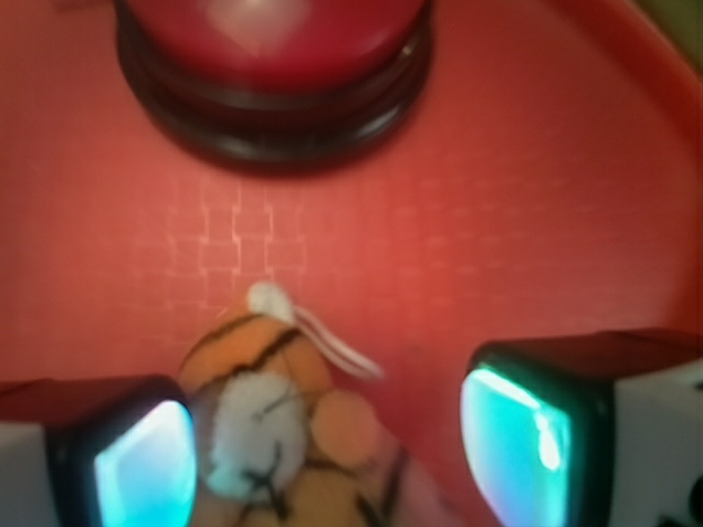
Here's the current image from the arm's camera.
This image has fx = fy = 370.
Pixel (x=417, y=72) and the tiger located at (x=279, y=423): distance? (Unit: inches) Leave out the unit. 3.7
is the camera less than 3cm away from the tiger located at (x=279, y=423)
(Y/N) N.
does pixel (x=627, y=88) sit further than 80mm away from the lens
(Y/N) Y.
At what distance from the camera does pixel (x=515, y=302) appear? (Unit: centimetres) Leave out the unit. 10.4
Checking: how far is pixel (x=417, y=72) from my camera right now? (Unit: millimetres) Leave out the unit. 101
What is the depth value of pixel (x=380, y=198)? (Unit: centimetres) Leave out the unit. 10.3
